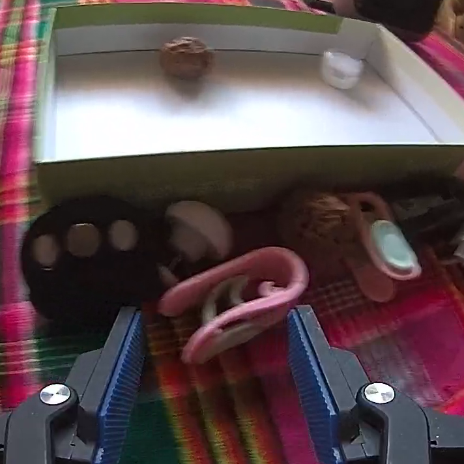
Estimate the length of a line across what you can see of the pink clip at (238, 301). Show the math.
Actual size ~ 2.5 cm
Endpoints: (220, 264), (255, 335)
Apparent size = sqrt((255 - 220)**2 + (335 - 264)**2) = 79 px
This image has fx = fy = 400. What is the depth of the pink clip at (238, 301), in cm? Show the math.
Depth = focal length * actual size / apparent size = 400 * 2.5 / 79 = 12.7 cm
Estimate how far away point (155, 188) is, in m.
0.140
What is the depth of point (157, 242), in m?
0.133
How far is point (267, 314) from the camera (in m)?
0.122
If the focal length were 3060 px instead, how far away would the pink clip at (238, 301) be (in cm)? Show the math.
Depth = focal length * actual size / apparent size = 3060 * 2.5 / 79 = 96.8 cm
